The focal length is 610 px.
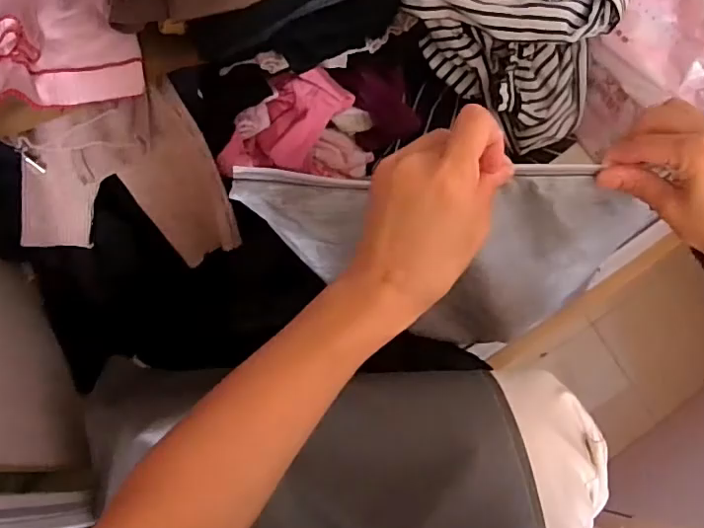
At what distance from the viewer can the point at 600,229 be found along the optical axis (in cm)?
40.8

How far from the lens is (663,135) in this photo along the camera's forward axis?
325 mm

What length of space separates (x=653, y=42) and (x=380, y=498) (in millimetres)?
507

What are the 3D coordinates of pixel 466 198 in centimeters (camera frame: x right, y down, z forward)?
(5.7, -3.2, 29.8)

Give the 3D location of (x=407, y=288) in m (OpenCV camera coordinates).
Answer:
(0.029, 0.013, 0.317)

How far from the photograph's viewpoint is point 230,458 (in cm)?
27.9

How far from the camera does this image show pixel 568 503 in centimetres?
37.3

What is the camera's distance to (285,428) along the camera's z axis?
29.6 cm

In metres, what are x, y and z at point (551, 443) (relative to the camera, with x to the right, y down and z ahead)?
(0.126, 0.119, 0.370)

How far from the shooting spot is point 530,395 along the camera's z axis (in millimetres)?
384

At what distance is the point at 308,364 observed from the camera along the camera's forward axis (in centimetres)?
30.1

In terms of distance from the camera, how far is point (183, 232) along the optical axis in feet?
1.93

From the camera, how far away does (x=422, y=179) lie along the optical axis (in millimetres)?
301
